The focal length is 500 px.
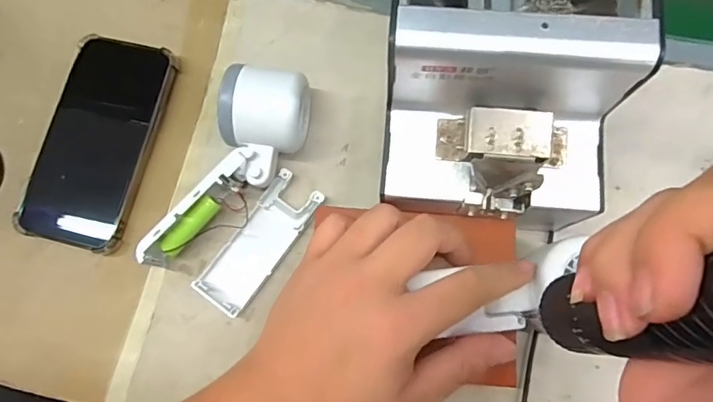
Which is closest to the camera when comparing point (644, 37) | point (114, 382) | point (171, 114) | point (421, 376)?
point (644, 37)

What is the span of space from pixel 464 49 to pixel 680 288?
5.81 inches

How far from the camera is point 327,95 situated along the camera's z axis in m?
0.40

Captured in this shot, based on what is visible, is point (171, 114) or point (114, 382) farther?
point (171, 114)

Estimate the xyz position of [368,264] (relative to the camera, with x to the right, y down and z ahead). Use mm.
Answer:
(6, 34, 264)

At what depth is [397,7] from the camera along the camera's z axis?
238mm

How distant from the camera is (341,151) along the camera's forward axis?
1.241ft

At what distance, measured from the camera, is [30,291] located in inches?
14.54

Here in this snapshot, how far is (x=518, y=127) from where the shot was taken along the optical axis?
0.868 feet

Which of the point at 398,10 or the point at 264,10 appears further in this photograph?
the point at 264,10

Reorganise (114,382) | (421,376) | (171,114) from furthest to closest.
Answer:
(171,114) > (114,382) > (421,376)

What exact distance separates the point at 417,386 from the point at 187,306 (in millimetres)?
179

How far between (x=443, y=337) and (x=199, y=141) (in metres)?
0.24

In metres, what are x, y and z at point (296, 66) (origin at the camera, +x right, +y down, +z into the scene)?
(-0.048, -0.106, 0.395)

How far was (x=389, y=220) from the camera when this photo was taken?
0.28m

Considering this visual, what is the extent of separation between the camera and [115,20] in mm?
409

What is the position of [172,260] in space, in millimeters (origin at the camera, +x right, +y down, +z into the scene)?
(-133, 43, 360)

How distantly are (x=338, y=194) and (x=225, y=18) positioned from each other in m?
0.17

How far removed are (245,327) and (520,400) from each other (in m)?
0.19

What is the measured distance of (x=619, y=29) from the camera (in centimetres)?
23.0

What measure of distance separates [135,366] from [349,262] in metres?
0.19

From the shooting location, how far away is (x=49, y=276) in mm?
369

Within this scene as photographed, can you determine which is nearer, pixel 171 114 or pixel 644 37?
pixel 644 37
